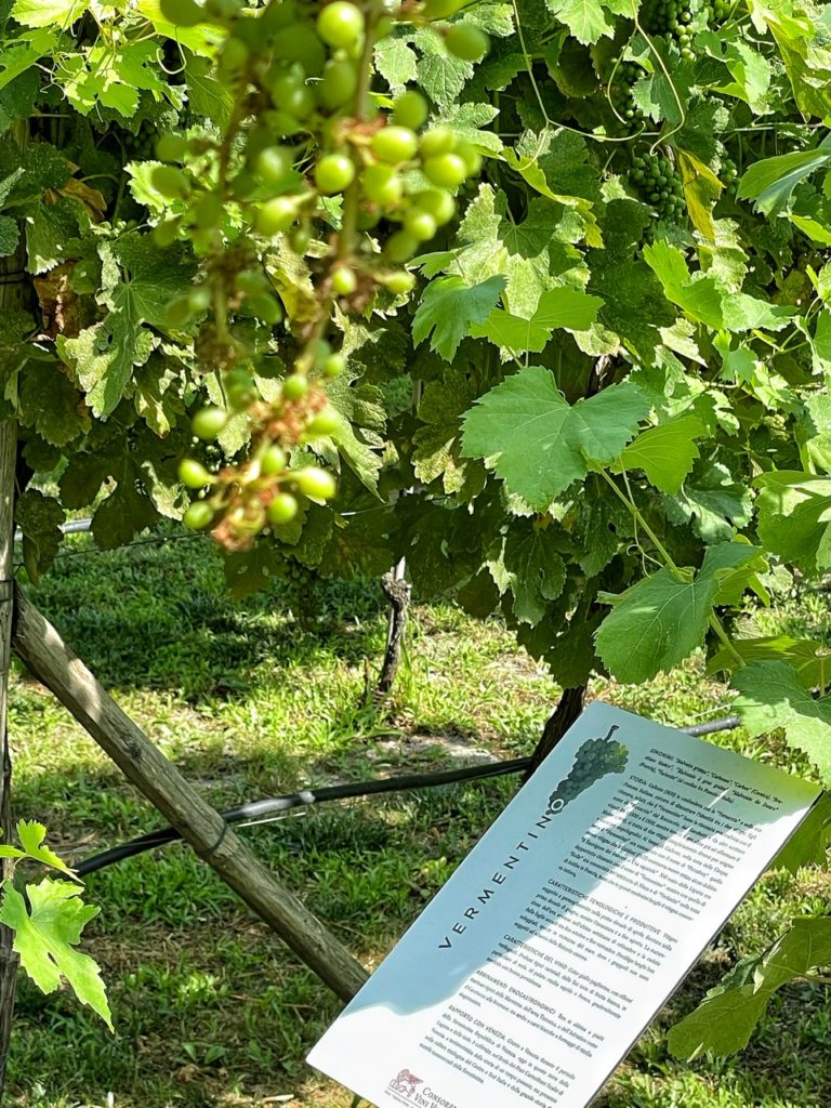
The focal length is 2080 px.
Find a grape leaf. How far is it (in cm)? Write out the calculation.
Location: (549, 432)
Endpoints: (464, 446), (646, 414)
Size in the image = √((646 − 464)² + (446 − 414)²) = 185 px
Real size ≈ 14.0 cm
Distance = focal length × real size / size in the image = 2080 × 14.0 / 185 = 157.4 cm
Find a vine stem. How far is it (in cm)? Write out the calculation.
Location: (672, 564)
Endpoints: (603, 469), (742, 663)
Size in the image = √((742 − 603)² + (663 − 469)²) = 239 px
Real size ≈ 18.7 cm
Distance = focal length × real size / size in the image = 2080 × 18.7 / 239 = 162.7 cm
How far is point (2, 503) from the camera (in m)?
2.01
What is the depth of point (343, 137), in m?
0.91
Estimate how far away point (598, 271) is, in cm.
196.4
